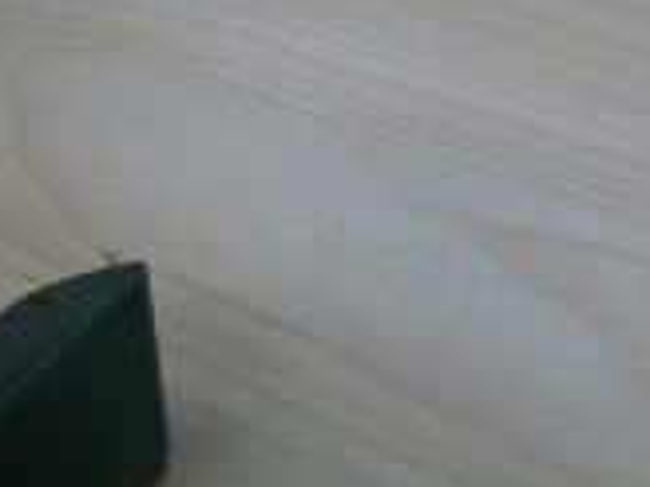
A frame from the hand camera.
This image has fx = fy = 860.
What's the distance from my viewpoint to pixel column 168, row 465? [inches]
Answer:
That's 4.0 in.
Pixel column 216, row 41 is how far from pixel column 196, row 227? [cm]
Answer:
They're about 3.1 cm apart.
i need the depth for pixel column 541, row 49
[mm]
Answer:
About 120 mm from the camera.
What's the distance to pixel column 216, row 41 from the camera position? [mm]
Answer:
Somewhere near 130 mm.
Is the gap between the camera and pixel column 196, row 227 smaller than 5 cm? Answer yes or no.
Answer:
no
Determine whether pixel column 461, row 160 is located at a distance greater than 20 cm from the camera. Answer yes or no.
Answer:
no
